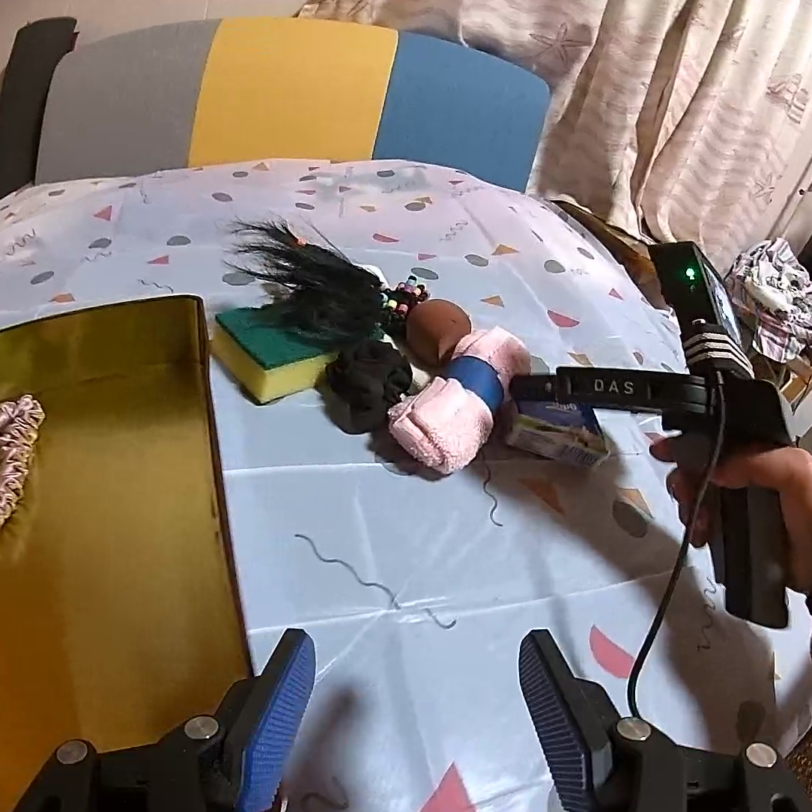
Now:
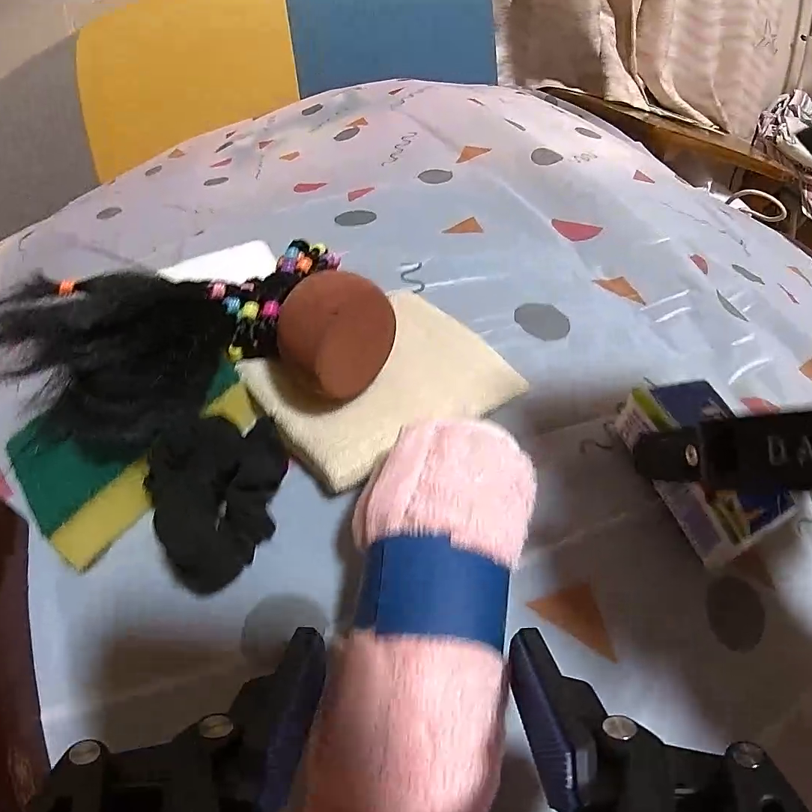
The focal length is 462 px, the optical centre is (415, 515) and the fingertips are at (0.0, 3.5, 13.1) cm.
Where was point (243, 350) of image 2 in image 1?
[381, 325]
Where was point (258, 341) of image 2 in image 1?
[391, 323]
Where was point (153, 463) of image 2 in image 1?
[355, 352]
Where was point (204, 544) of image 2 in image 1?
[379, 397]
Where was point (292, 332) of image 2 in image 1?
[429, 322]
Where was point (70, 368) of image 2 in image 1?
[296, 286]
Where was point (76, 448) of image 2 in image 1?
[281, 333]
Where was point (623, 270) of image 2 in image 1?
[586, 350]
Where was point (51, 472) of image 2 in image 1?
[263, 338]
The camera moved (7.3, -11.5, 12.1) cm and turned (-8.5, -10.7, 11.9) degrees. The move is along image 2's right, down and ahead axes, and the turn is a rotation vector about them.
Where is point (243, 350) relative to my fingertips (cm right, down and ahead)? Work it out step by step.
Same point in image 1: (381, 325)
Lens distortion: large, but it has little effect on this depth
Corrected for the turn = (381, 325) rotated by (8.5, 10.7, -11.9) degrees = (419, 244)
Shift in x = 419 − 243 = 176 px
Pixels from centre = 419 − 415 = 4 px
Depth = (focal length × move right − pixels from centre × move ahead) ÷ shift = (462 × 7.3 − 4 × 12.1) ÷ 176 = (3372.6 − 48.4) ÷ 176 = 3324.2 ÷ 176 = 18.9 cm
Right of the camera ≈ -7.8 cm
Down from the camera ≈ -7.4 cm
From the fingertips = (right, down, depth) − fingertips = (-7.8, -7.4, 18.9) − (0.0, 3.5, 13.1) = (-7.8, -10.9, 5.8) cm
Would the fingertips close on that exact spot? no
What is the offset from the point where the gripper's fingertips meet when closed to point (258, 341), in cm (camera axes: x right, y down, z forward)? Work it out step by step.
Same point in image 1: (391, 323)
Lens distortion: large, but it has little effect on this depth
Corrected for the turn = (391, 323) rotated by (8.5, 10.7, -11.9) degrees = (429, 238)
Shift in x = 429 − 258 = 171 px
Pixels from centre = 429 − 415 = 14 px
Depth = (focal length × move right − pixels from centre × move ahead) ÷ shift = (462 × 7.3 − 14 × 12.1) ÷ 171 = (3372.6 − 169.4) ÷ 171 = 3203.2 ÷ 171 = 18.7 cm
Right of the camera ≈ -7.0 cm
Down from the camera ≈ -7.8 cm
From the fingertips = (right, down, depth) − fingertips = (-7.0, -7.8, 18.7) − (0.0, 3.5, 13.1) = (-7.0, -11.3, 5.6) cm
Would the fingertips close on that exact spot? no
